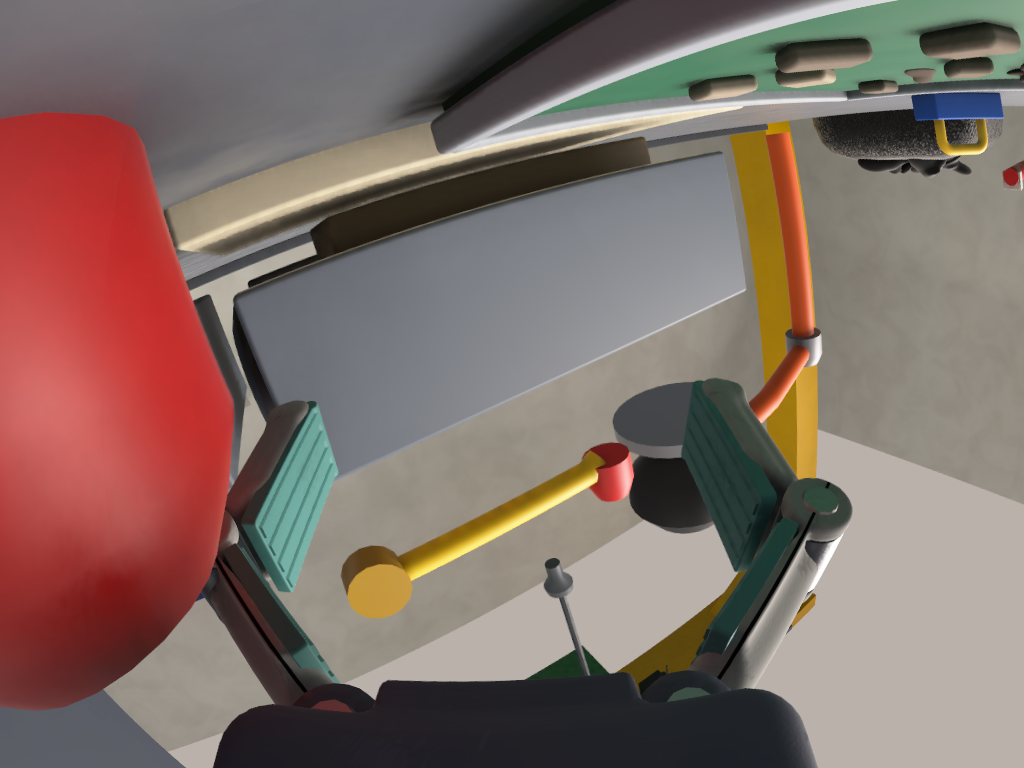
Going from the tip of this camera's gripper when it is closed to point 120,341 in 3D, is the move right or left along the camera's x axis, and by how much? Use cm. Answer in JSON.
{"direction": "left", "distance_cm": 4.1}

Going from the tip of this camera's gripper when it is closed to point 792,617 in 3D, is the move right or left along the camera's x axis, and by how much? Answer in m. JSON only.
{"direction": "right", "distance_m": 0.052}

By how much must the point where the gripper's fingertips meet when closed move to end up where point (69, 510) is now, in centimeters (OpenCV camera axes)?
(-4.1, 0.1, -9.9)

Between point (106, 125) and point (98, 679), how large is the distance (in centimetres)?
6.9

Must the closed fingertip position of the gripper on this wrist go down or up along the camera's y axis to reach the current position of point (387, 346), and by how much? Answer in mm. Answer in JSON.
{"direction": "up", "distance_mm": 24}

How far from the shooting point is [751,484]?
3.80 inches

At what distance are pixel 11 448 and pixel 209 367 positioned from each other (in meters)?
0.034

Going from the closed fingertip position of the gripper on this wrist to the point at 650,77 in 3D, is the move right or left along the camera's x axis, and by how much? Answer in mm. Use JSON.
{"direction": "right", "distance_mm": 33}

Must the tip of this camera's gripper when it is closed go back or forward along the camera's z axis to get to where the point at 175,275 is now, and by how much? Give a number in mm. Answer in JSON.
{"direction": "back", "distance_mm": 75}

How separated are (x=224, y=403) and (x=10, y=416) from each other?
3.5 centimetres

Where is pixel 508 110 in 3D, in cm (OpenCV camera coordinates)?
(-0.1, -5.2, 9.0)

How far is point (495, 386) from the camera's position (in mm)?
193

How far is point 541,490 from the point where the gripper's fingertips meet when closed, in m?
0.169

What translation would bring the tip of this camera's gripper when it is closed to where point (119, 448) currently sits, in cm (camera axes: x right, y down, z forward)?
(-3.9, -0.5, -9.2)

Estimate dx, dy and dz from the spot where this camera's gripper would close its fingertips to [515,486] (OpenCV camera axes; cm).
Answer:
(3.0, 82.7, 409.3)

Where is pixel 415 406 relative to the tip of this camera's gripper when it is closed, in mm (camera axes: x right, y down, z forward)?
(-32, -4, 45)

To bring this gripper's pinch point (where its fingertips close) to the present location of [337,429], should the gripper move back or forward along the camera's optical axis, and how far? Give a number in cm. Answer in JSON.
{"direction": "forward", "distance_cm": 3.4}

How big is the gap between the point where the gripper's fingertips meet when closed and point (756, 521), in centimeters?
6.7

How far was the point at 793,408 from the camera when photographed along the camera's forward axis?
2507 millimetres

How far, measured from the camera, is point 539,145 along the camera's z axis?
0.215 metres
